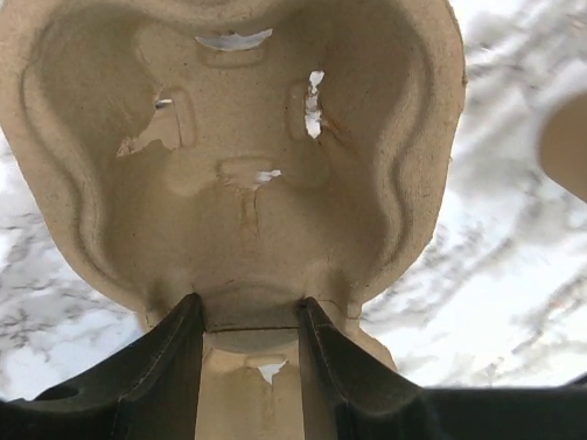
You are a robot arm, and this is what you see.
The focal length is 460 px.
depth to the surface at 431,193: 125 millimetres.
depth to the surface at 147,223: 160 millimetres.
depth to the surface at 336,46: 128 millimetres.
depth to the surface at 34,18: 96 millimetres.
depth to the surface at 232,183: 173 millimetres.
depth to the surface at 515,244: 373 millimetres.
